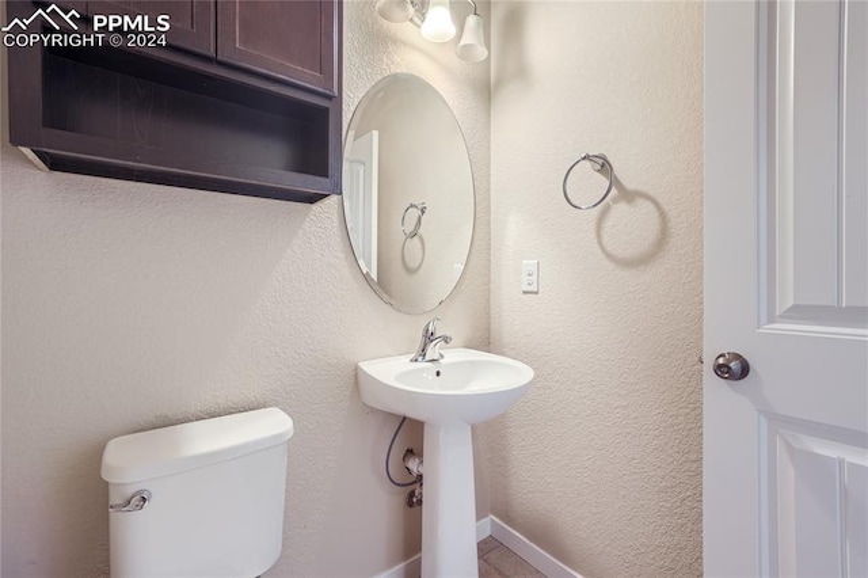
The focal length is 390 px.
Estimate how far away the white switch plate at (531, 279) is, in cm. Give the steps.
Edges: (530, 260), (530, 294)
Actual span ≈ 13.0 cm
Span in pixels = 294 - 260 = 34 px
Depth = focal length × actual span / span in pixels = 390 × 13.0 / 34 = 149.1 cm
